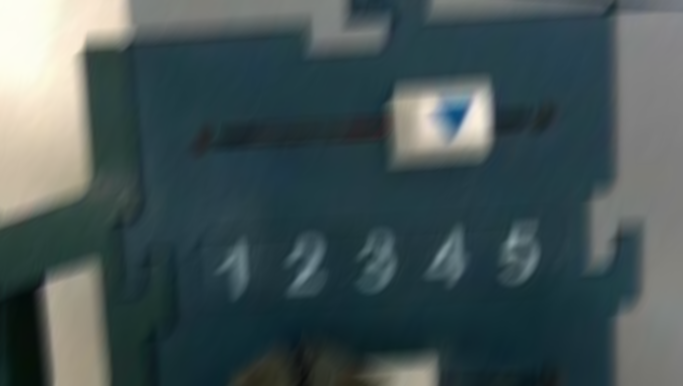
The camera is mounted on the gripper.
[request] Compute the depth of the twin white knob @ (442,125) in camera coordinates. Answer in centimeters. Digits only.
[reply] 14.9
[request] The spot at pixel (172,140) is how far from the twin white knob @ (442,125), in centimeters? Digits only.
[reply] 5.6
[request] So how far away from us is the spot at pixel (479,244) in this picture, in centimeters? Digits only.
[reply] 15.8
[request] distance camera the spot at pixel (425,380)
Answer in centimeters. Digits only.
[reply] 15.5
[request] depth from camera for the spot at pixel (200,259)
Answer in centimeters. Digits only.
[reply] 15.2
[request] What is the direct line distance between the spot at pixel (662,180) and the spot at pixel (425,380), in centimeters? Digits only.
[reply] 6.6
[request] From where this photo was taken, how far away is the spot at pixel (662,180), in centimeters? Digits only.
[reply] 16.2
